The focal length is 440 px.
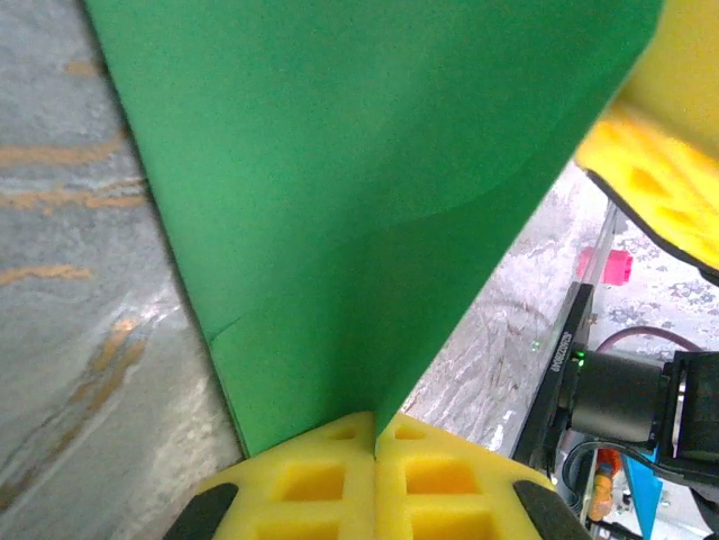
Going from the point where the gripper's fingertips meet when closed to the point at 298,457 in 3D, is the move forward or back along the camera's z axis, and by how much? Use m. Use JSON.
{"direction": "back", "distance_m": 0.022}

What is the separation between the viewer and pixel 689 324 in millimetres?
576

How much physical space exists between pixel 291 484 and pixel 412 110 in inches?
2.56

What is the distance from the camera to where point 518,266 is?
0.20 m

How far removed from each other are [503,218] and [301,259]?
3.5 cm

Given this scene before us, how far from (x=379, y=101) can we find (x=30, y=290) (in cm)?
5.5

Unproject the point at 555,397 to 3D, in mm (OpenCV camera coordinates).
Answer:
(131, 87, 302)

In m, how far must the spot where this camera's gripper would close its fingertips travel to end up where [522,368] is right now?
0.17

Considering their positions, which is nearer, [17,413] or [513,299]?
[17,413]

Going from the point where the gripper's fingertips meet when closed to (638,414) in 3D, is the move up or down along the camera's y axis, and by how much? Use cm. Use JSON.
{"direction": "down", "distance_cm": 6.1}

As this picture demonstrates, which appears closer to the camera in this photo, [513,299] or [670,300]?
[513,299]

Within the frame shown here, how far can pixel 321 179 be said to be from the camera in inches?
2.75

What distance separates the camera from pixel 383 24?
0.07 meters

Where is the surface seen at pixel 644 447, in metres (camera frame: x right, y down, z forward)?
(0.188, 0.119, 0.294)

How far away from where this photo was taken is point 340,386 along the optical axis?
0.280 feet

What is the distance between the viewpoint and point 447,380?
0.484 ft

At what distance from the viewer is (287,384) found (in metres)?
0.07

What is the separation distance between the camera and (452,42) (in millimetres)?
71

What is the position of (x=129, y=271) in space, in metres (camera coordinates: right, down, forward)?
(-0.028, 0.000, 0.053)

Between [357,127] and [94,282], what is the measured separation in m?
0.04

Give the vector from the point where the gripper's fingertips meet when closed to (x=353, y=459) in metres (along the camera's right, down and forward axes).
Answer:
(-0.003, -0.005, -0.023)

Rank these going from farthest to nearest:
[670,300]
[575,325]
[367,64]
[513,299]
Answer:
[670,300], [575,325], [513,299], [367,64]

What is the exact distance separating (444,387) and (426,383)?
0.02m

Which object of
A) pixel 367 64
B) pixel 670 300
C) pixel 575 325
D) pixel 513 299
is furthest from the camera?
pixel 670 300

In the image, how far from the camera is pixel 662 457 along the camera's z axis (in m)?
0.28

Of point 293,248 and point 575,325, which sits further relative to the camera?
point 575,325
